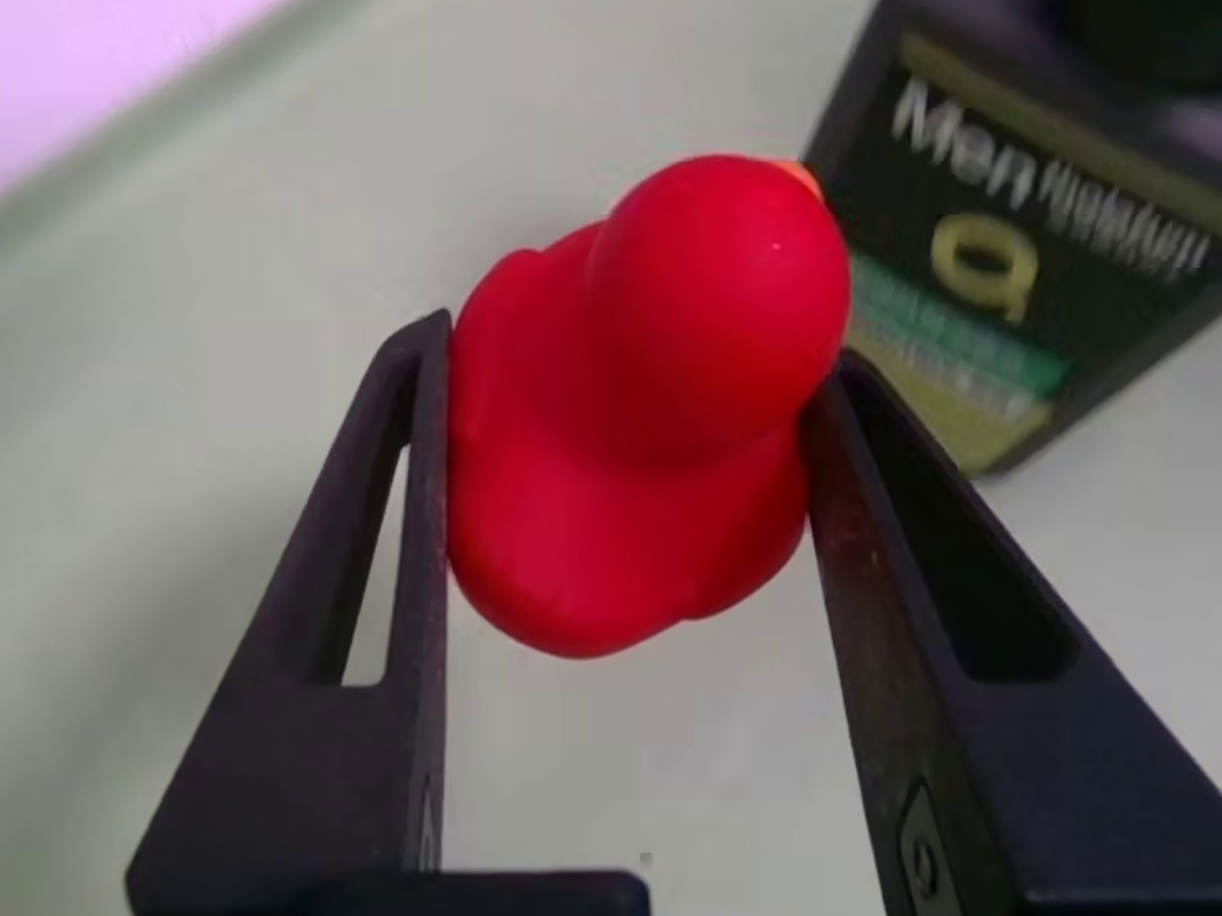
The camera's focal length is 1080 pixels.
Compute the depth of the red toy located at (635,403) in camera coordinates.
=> 3.9 inches
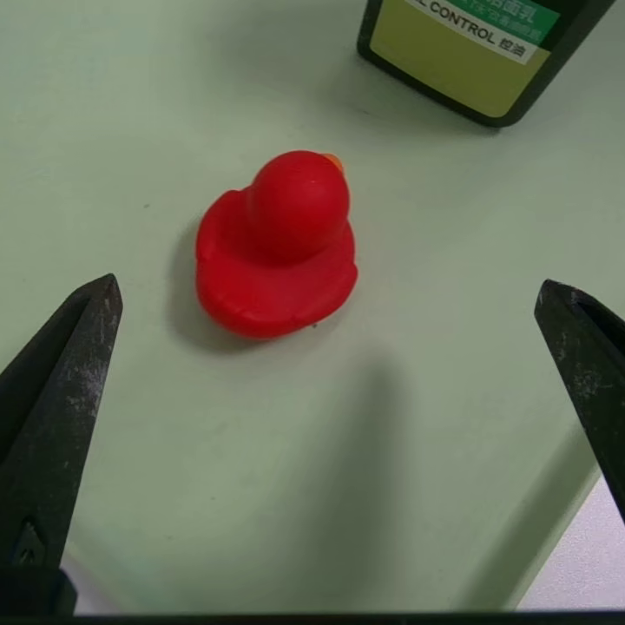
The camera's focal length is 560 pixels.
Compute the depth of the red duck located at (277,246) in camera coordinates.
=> 5.6 inches
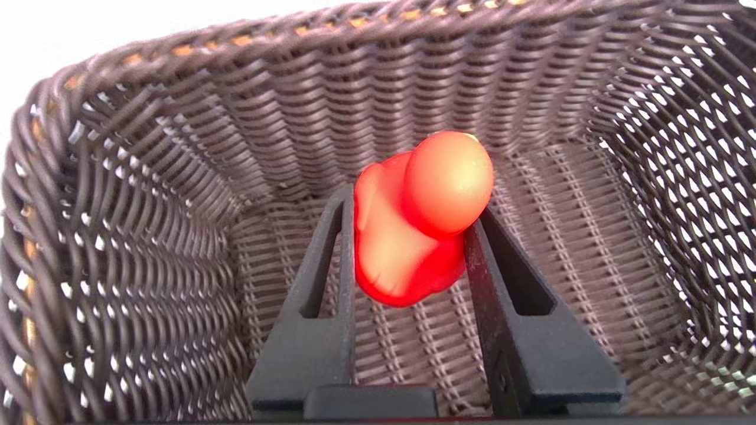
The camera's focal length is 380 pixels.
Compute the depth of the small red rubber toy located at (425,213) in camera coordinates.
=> 3.7 inches
